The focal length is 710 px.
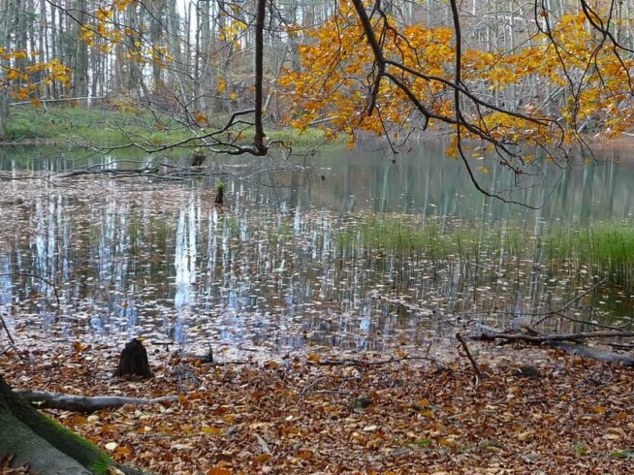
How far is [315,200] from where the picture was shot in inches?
746

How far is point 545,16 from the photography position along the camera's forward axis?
4.41 m

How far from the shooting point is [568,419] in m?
5.07

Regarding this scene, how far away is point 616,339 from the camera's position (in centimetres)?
808

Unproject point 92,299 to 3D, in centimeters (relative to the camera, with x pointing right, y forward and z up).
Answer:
(-295, 978, -81)

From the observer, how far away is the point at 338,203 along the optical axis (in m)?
18.4

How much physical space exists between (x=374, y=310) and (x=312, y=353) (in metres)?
1.93

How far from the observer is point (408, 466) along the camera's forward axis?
4.02 m

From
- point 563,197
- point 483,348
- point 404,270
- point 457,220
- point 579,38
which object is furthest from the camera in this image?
point 563,197

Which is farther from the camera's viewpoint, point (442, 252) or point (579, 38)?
point (442, 252)

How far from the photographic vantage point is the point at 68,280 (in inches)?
422

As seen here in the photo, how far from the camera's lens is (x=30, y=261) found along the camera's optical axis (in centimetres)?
1175

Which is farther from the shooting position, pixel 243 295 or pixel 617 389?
pixel 243 295

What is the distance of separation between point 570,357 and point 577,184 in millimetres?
17082

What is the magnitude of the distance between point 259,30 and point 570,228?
499 inches

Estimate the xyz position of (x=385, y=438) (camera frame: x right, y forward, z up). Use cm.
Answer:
(46, 470, -133)

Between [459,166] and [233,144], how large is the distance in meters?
24.3

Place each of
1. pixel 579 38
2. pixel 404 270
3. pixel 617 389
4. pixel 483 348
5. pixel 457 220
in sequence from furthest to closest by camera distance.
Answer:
pixel 457 220 → pixel 404 270 → pixel 579 38 → pixel 483 348 → pixel 617 389

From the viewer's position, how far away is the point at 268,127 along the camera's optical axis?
25.8 metres

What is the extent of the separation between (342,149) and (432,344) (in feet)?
86.8

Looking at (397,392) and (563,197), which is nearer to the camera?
(397,392)

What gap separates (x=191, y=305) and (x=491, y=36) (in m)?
22.0

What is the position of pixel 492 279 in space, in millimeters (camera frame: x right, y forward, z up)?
(2743, 10891, -657)
